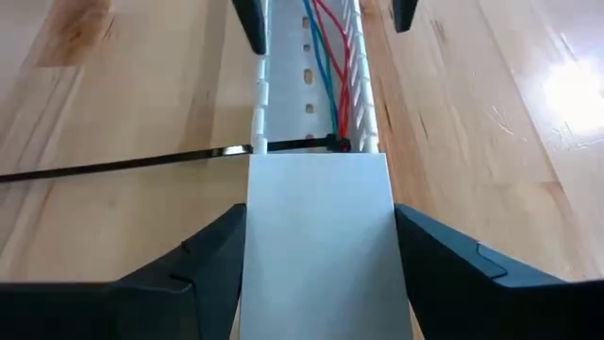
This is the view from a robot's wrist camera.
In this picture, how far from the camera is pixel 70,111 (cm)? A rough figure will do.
18 centimeters.
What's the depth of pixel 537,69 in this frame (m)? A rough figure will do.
0.17 meters.
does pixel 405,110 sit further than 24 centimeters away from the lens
No.
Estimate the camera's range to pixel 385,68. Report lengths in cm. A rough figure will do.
18 centimeters.
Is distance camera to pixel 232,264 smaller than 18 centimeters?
Yes.
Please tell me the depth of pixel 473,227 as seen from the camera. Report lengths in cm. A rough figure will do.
14 centimeters.
